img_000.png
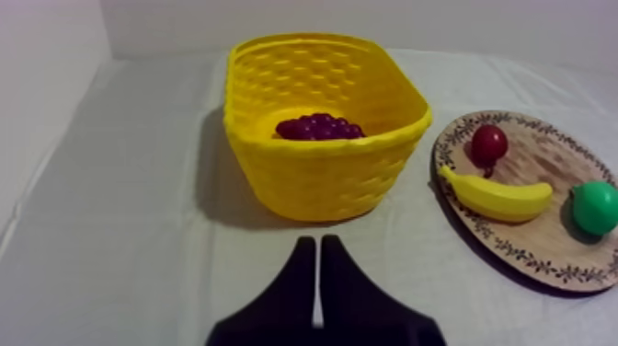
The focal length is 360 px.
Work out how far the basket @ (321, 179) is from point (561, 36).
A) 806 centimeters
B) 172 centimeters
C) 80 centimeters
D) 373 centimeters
C) 80 centimeters
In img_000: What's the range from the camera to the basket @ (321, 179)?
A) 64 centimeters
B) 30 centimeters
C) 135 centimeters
B) 30 centimeters
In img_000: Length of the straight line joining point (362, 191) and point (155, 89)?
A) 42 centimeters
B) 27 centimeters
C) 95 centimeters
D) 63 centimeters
A) 42 centimeters
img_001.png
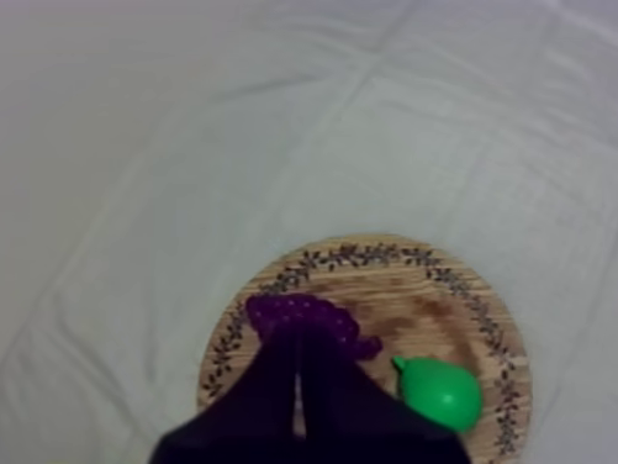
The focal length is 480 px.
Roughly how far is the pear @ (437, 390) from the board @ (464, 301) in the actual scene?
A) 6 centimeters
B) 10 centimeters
B) 10 centimeters
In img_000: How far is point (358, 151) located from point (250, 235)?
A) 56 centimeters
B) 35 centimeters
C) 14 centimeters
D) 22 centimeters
C) 14 centimeters
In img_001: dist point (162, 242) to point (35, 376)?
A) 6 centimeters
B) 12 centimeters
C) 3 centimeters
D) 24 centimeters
D) 24 centimeters
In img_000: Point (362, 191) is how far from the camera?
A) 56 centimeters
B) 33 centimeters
B) 33 centimeters
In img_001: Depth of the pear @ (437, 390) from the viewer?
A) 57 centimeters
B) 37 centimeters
B) 37 centimeters
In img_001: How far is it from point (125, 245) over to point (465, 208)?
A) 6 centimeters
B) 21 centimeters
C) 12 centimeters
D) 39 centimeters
D) 39 centimeters
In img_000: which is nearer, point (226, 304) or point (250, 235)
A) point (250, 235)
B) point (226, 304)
B) point (226, 304)
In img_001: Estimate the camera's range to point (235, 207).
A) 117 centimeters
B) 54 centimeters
B) 54 centimeters
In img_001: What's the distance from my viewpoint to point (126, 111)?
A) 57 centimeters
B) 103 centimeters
A) 57 centimeters
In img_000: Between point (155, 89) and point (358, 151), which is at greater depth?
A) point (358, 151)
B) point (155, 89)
B) point (155, 89)
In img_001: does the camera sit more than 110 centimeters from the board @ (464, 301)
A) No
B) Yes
A) No
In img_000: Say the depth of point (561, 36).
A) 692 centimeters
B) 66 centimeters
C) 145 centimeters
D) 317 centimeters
B) 66 centimeters
